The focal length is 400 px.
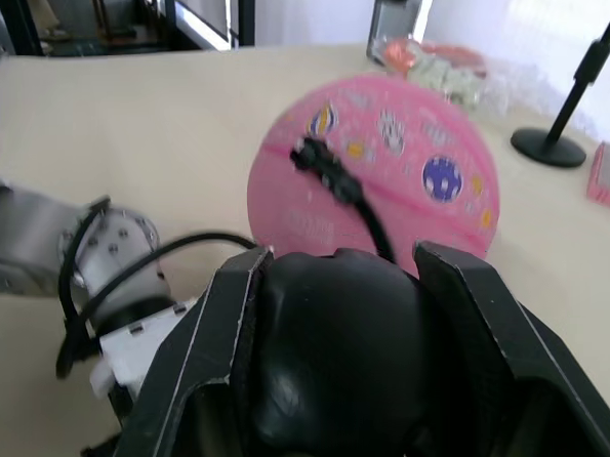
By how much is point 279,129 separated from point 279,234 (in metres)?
0.066

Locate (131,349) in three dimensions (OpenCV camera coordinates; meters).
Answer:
(-0.078, 0.055, 0.179)

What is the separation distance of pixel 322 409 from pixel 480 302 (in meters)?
0.030

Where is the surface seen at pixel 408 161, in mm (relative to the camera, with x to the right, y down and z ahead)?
(59, -38, 231)

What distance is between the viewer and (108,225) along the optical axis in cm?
24.4

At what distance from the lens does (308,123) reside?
245 mm

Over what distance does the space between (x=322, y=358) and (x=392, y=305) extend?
16 mm

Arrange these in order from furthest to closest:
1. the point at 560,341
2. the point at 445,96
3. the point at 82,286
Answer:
the point at 445,96 → the point at 82,286 → the point at 560,341

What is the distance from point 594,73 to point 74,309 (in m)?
0.633

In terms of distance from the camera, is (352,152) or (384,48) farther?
(384,48)

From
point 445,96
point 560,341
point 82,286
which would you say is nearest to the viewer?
point 560,341

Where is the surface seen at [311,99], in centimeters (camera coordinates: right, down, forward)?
(0.4, -8.0, 25.2)

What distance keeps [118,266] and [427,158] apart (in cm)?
18.9

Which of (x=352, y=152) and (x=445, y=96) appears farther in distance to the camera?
(x=445, y=96)

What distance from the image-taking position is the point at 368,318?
69 millimetres

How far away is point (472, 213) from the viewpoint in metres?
0.244

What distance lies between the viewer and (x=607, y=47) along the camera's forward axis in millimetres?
497

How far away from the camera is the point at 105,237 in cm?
23.9

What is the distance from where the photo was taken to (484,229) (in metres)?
0.255

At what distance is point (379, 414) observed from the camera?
6.1 cm

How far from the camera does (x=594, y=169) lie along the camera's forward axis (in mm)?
544

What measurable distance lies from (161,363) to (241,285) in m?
0.019
